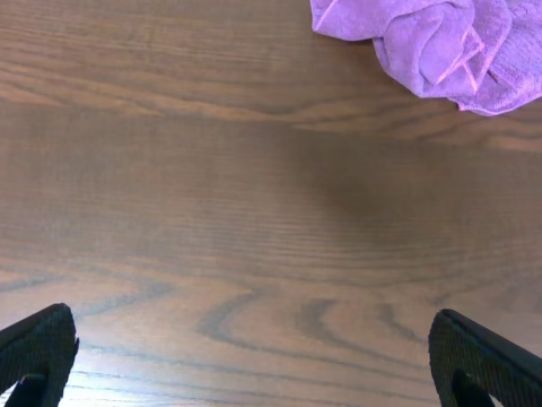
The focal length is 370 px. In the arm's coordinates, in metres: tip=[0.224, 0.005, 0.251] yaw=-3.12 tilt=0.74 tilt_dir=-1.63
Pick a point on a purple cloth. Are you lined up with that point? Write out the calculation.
Purple cloth: at (481, 52)
Going straight down, the gripper lands at: (228, 324)
Error right in the image ≈ 0.272 m
Error up in the image ≈ 0.284 m
Image right, in the arm's axes = (cos(yaw), sin(yaw)) = (cos(-3.12), sin(-3.12)) = (-1.000, -0.022)
Image up, in the arm's axes = (-sin(yaw), cos(yaw)) = (0.022, -1.000)
Move = error right × image right + error up × image up = 0.272 × (-1.000, -0.022) + 0.284 × (0.022, -1.000) = (-0.266, -0.290) m
New position = tip + move = (0.224, 0.005) + (-0.266, -0.290) = (-0.042, -0.285) m
Distance to move = √((-0.266)² + (-0.290)²) = 0.394 m
Lined up (within 0.02 m)? 0.394 ≥ 0.02, so no
